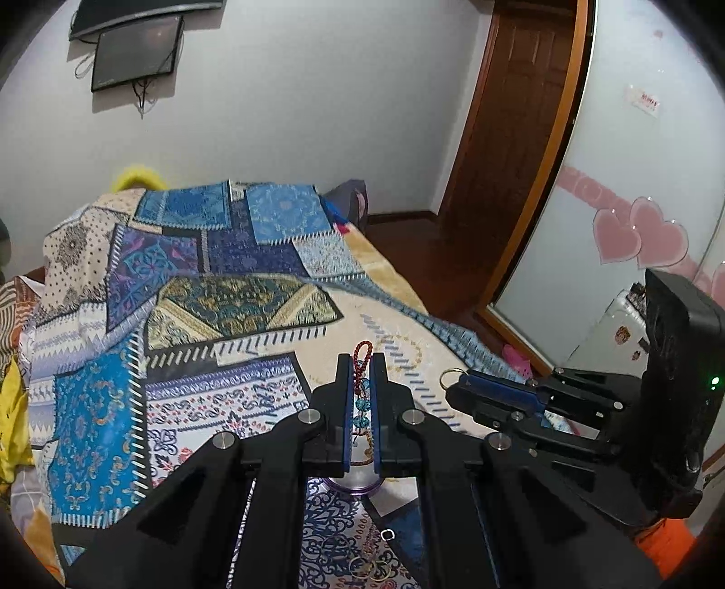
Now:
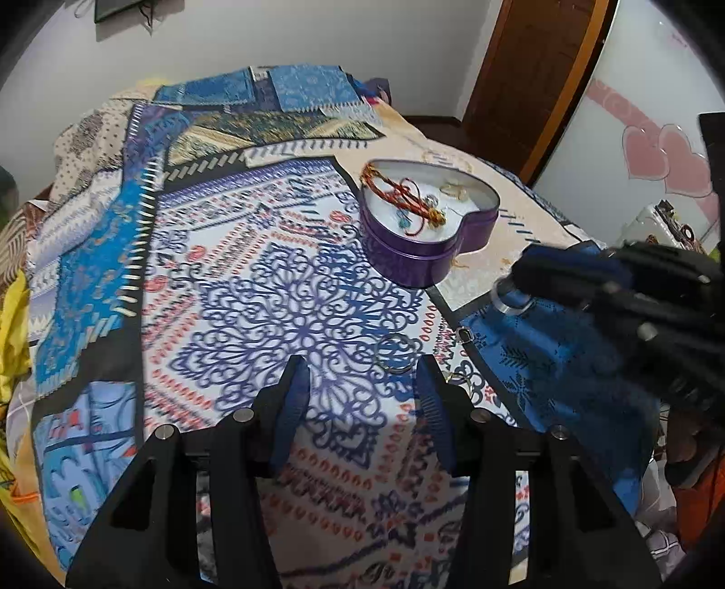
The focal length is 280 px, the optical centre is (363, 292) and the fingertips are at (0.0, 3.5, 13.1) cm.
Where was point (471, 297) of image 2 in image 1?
[398, 505]
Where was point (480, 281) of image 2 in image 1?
[408, 491]
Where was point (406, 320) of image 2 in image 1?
[345, 525]
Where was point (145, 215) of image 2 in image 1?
[136, 403]
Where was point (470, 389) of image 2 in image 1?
[389, 569]
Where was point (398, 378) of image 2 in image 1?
[337, 562]
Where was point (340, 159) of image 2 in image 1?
[299, 356]
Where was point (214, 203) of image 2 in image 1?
[193, 403]
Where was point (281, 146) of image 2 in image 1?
[246, 341]
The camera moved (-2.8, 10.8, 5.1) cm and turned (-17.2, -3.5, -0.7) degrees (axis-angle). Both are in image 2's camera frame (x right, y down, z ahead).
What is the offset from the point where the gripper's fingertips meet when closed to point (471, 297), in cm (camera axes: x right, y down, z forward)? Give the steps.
Match in image 1: (398, 505)
Lens distortion: too large to triangulate
Depth ≈ 16.1 cm
Right of the camera ≈ 6.6 cm
Down from the camera ≈ 0.3 cm
Offset = (right, down, depth) − fingertips = (6.6, 0.3, 16.1) − (0.0, 3.5, 13.1) = (6.6, -3.2, 3.0) cm
If I closed now, would that point be between the fingertips? no
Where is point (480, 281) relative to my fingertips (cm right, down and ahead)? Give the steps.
Match in image 1: (408, 491)
Lens distortion: too large to triangulate
Depth ≈ 16.7 cm
Right of the camera ≈ 7.5 cm
Down from the camera ≈ -0.7 cm
Offset = (right, down, depth) − fingertips = (7.5, -0.7, 16.7) − (0.0, 3.5, 13.1) = (7.5, -4.2, 3.6) cm
If I closed now, would that point be between the fingertips? no
